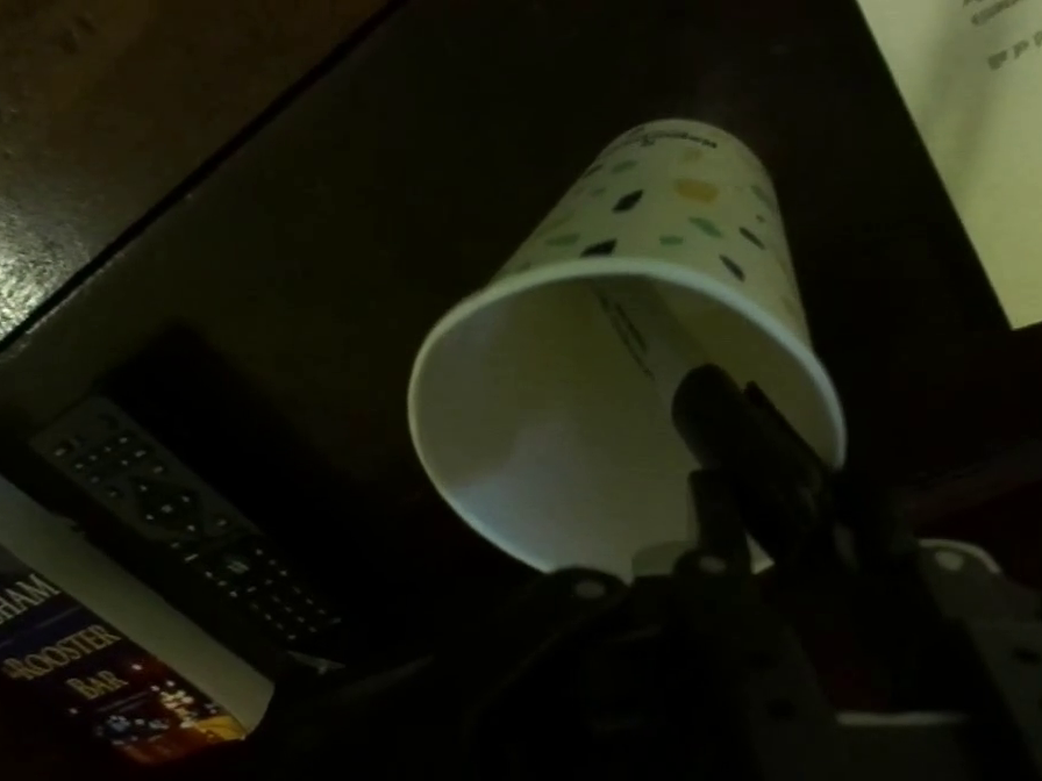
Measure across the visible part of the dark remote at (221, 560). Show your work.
Actual span ≈ 14.2 cm
Opposite edges: (56, 419), (321, 647)
Span in pixels = √((321 − 56)² + (647 − 419)²) = 350 px
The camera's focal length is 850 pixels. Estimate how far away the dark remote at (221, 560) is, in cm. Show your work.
Depth = focal length × actual span / span in pixels = 850 × 14.2 / 350 = 34.5 cm
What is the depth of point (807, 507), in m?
0.149
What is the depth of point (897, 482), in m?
0.315
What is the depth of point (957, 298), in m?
0.263
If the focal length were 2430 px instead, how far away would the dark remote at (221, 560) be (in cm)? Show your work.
Depth = focal length × actual span / span in pixels = 2430 × 14.2 / 350 = 98.6 cm
